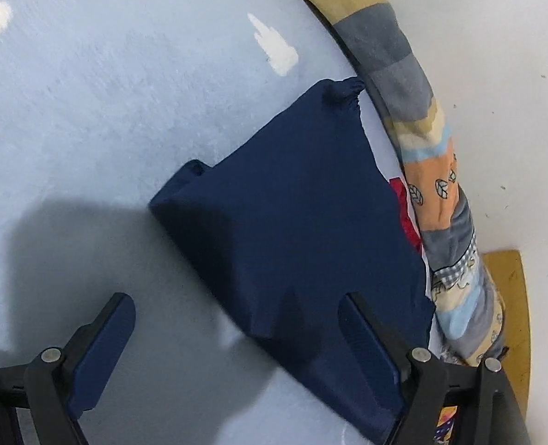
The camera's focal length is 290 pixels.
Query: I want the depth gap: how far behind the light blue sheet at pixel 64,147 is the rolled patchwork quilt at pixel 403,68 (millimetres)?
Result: I'd say 320 millimetres.
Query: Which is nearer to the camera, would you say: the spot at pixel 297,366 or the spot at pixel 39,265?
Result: The spot at pixel 39,265 is closest.
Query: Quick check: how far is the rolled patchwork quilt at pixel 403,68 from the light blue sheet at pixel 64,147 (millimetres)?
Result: Just about 483 millimetres.
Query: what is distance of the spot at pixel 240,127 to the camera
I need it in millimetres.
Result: Roughly 134 millimetres from the viewpoint.
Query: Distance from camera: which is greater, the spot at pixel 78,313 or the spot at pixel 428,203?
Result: Looks like the spot at pixel 428,203.
